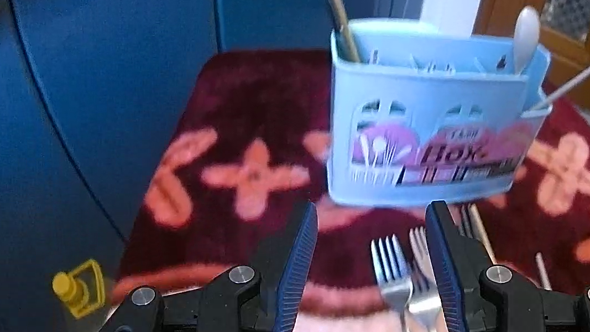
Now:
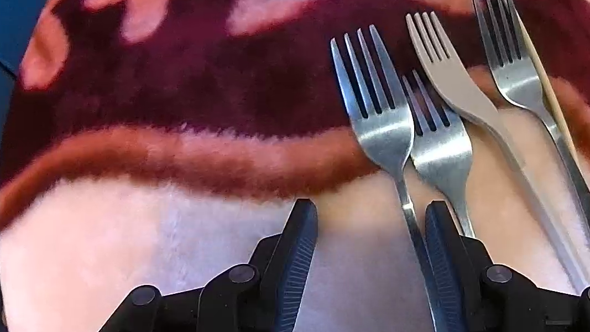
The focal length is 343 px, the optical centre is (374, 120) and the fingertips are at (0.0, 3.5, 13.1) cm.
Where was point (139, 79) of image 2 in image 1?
[252, 243]
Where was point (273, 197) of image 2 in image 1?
[331, 319]
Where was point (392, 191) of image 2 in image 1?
[397, 322]
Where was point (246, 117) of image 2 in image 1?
[320, 276]
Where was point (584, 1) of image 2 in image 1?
[537, 206]
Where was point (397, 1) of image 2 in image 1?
[407, 219]
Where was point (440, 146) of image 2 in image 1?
[425, 301]
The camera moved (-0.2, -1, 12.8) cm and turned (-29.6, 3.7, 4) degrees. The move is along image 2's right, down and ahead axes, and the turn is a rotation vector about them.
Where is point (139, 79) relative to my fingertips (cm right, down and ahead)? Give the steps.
Match in image 1: (252, 243)
Lens distortion: too large to triangulate
Estimated depth ≈ 13.2 cm
Right of the camera ≈ -11.0 cm
Down from the camera ≈ -1.9 cm
Offset = (right, down, depth) − fingertips = (-11.0, -1.9, 13.2) − (0.0, 3.5, 13.1) = (-11.0, -5.4, 0.1) cm
If I closed now, would that point be between the fingertips? no
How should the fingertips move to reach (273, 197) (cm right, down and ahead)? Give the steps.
Match in image 1: (331, 319)
Lens distortion: too large to triangulate
Estimated depth ≈ 12.1 cm
Right of the camera ≈ -3.7 cm
Down from the camera ≈ 2.9 cm
Offset = (right, down, depth) − fingertips = (-3.7, 2.9, 12.1) − (0.0, 3.5, 13.1) = (-3.7, -0.6, -1.0) cm
If I closed now, would that point be between the fingertips? maybe
